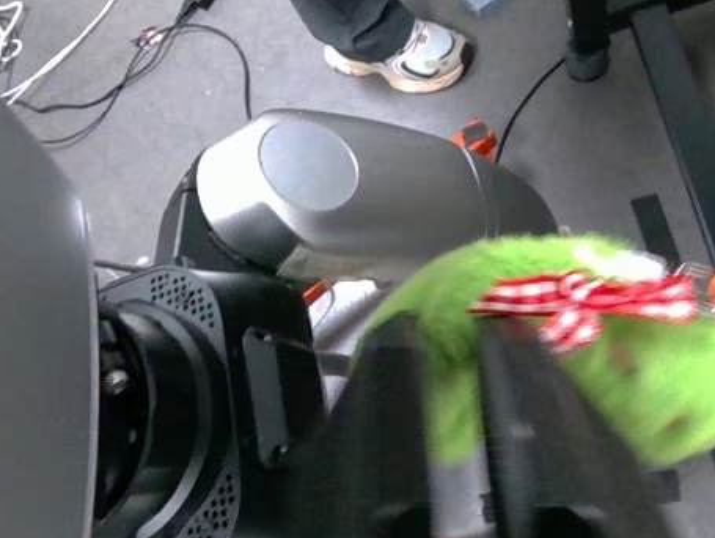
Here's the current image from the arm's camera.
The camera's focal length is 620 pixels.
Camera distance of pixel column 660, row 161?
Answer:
0.947 meters
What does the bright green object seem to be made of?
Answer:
It seems to be made of fuzzy, plush fabric.
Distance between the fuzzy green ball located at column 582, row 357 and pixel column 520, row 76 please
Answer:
1.066 meters
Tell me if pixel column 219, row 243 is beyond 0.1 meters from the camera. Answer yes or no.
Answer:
yes
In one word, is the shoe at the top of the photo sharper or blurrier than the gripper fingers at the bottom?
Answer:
Sharper
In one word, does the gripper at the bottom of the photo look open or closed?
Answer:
Open
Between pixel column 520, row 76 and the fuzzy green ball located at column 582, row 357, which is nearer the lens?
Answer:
the fuzzy green ball located at column 582, row 357
